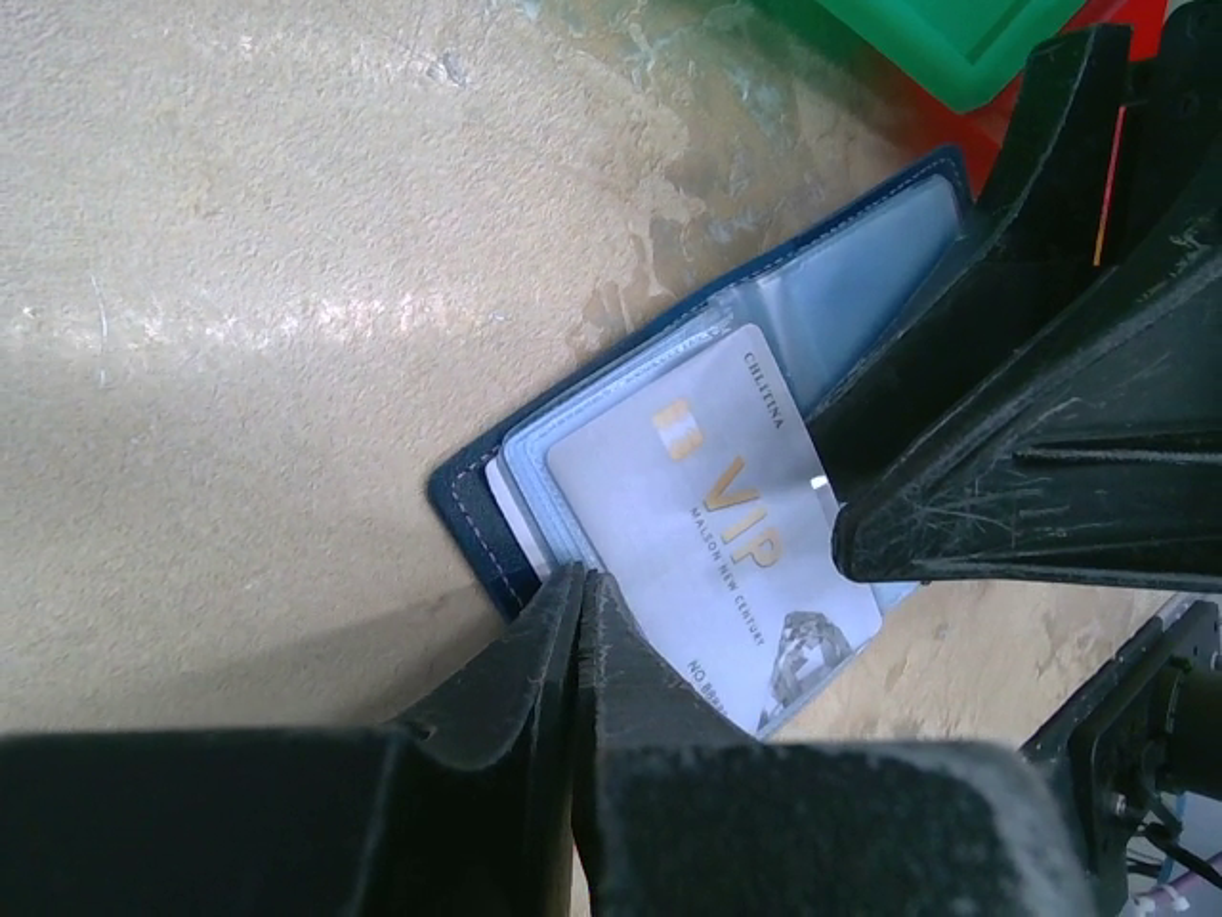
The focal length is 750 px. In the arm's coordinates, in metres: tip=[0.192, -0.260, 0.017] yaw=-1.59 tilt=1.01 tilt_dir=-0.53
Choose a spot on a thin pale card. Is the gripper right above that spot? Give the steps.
Thin pale card: pixel (716, 526)
Going straight down, the gripper lands at: (559, 582)
Offset right in the image ≈ 0.029 m
Offset up in the image ≈ 0.011 m
Image right, in the arm's axes = (cos(yaw), sin(yaw)) = (cos(-1.59), sin(-1.59)) = (-0.019, -1.000)
Image up, in the arm's axes = (-sin(yaw), cos(yaw)) = (1.000, -0.019)
Move = offset right × image right + offset up × image up = 0.029 × (-0.019, -1.000) + 0.011 × (1.000, -0.019) = (0.010, -0.029) m
Goal = tip + move = (0.192, -0.260) + (0.010, -0.029) = (0.202, -0.289) m
Distance to move = √(0.010² + (-0.029)²) = 0.031 m
Lined up (within 0.02 m)? 0.031 ≥ 0.02, so no
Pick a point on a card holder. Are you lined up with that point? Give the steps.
Card holder: pixel (478, 530)
Going straight down, the gripper lands at: (559, 582)
Offset right in the image ≈ -0.020 m
Offset up in the image ≈ 0.012 m
Image right, in the arm's axes = (cos(yaw), sin(yaw)) = (cos(-1.59), sin(-1.59)) = (-0.019, -1.000)
Image up, in the arm's axes = (-sin(yaw), cos(yaw)) = (1.000, -0.019)
Move = offset right × image right + offset up × image up = -0.020 × (-0.019, -1.000) + 0.012 × (1.000, -0.019) = (0.012, 0.020) m
Goal = tip + move = (0.192, -0.260) + (0.012, 0.020) = (0.204, -0.240) m
Distance to move = √(0.012² + 0.020²) = 0.023 m
Lined up (within 0.02 m)? 0.023 ≥ 0.02, so no
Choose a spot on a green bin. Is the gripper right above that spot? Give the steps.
Green bin: pixel (936, 39)
Going straight down, the gripper lands at: (559, 582)
Offset right in the image ≈ 0.081 m
Offset up in the image ≈ 0.125 m
Image right, in the arm's axes = (cos(yaw), sin(yaw)) = (cos(-1.59), sin(-1.59)) = (-0.019, -1.000)
Image up, in the arm's axes = (-sin(yaw), cos(yaw)) = (1.000, -0.019)
Move = offset right × image right + offset up × image up = 0.081 × (-0.019, -1.000) + 0.125 × (1.000, -0.019) = (0.123, -0.083) m
Goal = tip + move = (0.192, -0.260) + (0.123, -0.083) = (0.315, -0.343) m
Distance to move = √(0.123² + (-0.083)²) = 0.148 m
Lined up (within 0.02 m)? 0.148 ≥ 0.02, so no
